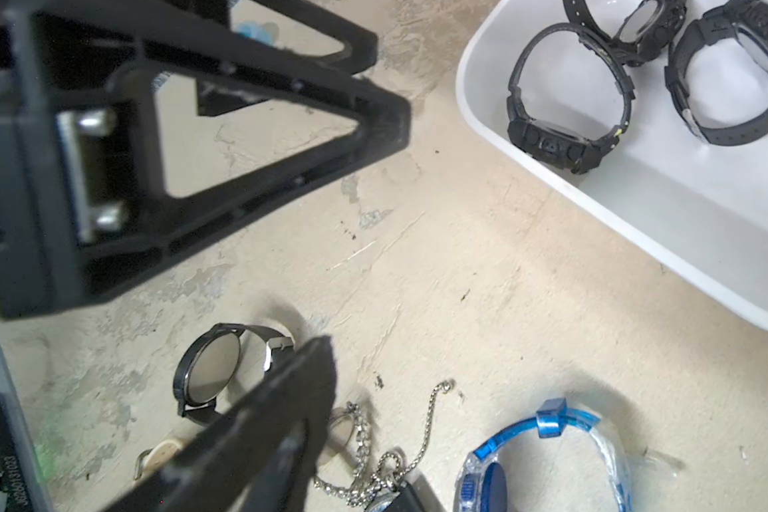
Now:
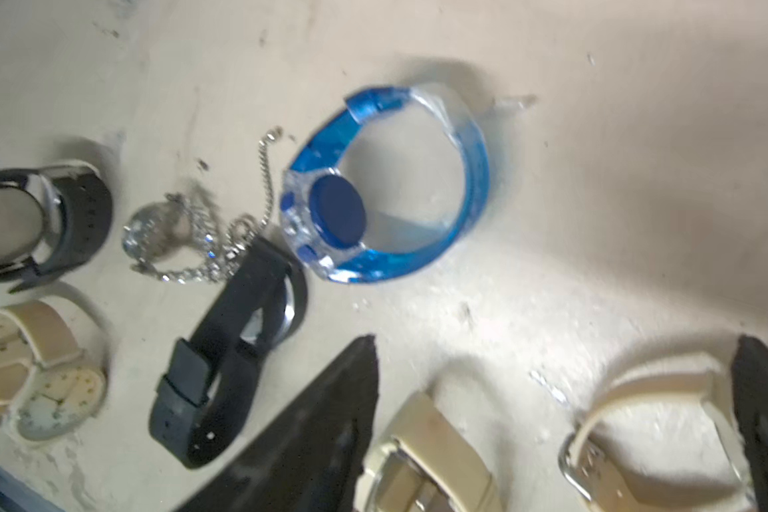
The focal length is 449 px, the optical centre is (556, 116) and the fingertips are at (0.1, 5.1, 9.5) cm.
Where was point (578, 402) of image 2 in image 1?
out of view
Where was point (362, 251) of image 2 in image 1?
out of view
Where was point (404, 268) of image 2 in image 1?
out of view
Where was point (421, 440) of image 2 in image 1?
out of view
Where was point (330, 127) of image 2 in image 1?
[515, 426]
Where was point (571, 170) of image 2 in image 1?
out of view
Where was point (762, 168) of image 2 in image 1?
out of view
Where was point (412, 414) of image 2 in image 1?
out of view
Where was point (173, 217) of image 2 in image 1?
[339, 419]
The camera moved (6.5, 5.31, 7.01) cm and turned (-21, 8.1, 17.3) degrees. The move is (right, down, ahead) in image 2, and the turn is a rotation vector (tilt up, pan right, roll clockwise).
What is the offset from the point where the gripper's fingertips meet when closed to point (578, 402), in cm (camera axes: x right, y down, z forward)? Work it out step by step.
Same point in image 1: out of view, so can't triangulate
Depth: about 16.9 cm
Right of the camera: about 0.9 cm
Down from the camera: about 10.1 cm
Offset = (right, down, depth) - fingertips = (0.9, 10.1, 16.9) - (0.1, 5.1, 9.5) = (0.8, 5.0, 7.4) cm
If I closed now, would that point be between the fingertips? no
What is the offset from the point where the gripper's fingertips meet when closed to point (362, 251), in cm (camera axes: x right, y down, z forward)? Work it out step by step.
Same point in image 1: out of view, so can't triangulate
Depth: about 18.5 cm
Right of the camera: about -8.0 cm
Down from the camera: about 5.2 cm
Offset = (right, down, depth) - fingertips = (-8.0, 5.2, 18.5) - (0.1, 5.1, 9.5) = (-8.1, 0.1, 9.0) cm
If I closed now, would that point be between the fingertips? no
